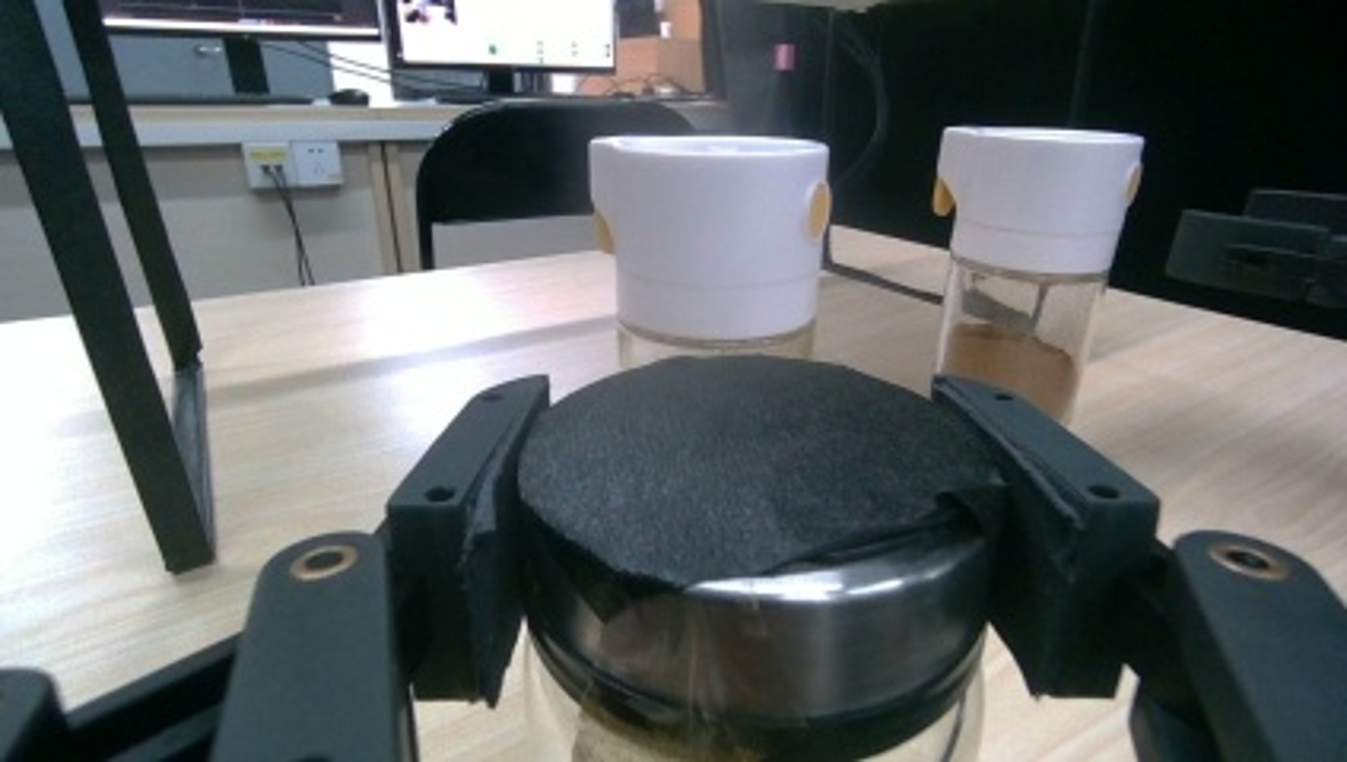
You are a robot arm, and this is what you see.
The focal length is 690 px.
Q1. How wide should I open the fingers to get around the white lid at (x=1040, y=182)? Answer in a sentence.
A1. The true width of the white lid at (x=1040, y=182) is 4.9 centimetres.

Q2. Let me check the distance from the white-lidded jar at (x=713, y=201) to the white lid at (x=1040, y=182). Answer in a sentence.
A2. Between the white-lidded jar at (x=713, y=201) and the white lid at (x=1040, y=182), the distance is 14.4 centimetres.

Q3. Which is the more faraway one, the white lid at (x=1040, y=182) or the white-lidded jar at (x=713, y=201)? Answer in a sentence.
A3. Of the two, the white lid at (x=1040, y=182) and the white-lidded jar at (x=713, y=201), the farther is the white lid.

